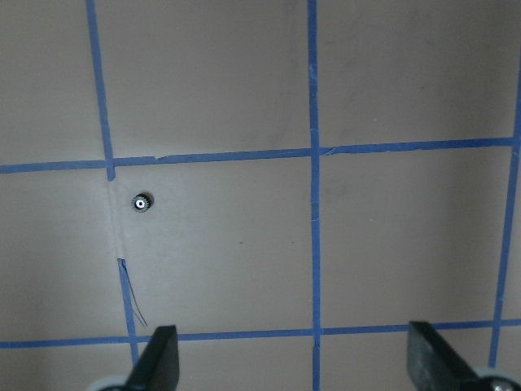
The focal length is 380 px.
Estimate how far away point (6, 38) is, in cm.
42.4
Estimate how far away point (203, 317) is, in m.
0.50
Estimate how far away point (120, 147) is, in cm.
45.0
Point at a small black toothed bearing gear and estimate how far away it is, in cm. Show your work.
Position in the image: (143, 201)
Edges: (134, 209), (150, 194)
Apparent span = √((150 − 134)² + (209 − 194)²) = 22 px
True span ≈ 2.6 cm
Distance = focal length × true span ÷ apparent span = 380 × 2.6 ÷ 22 = 44.9 cm
